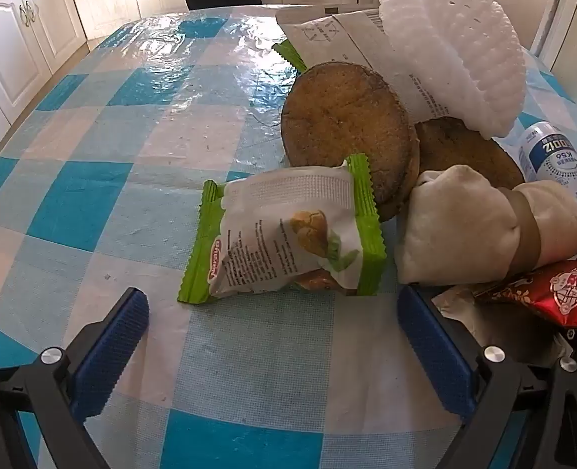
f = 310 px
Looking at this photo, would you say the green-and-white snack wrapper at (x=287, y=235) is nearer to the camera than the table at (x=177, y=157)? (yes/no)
yes

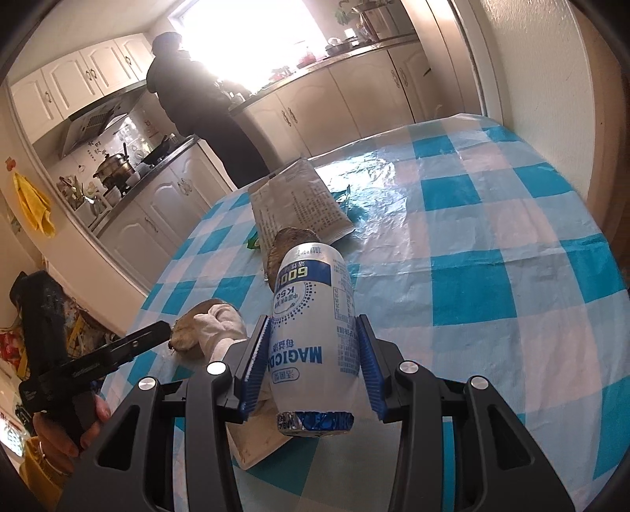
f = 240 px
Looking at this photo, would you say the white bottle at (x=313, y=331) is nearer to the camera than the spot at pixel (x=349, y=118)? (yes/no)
yes

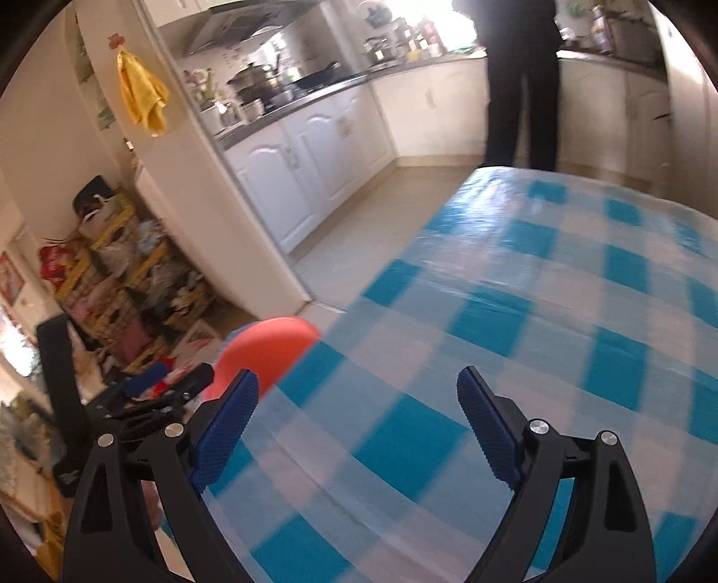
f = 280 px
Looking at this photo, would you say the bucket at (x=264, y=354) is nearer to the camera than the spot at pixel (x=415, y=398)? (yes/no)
no

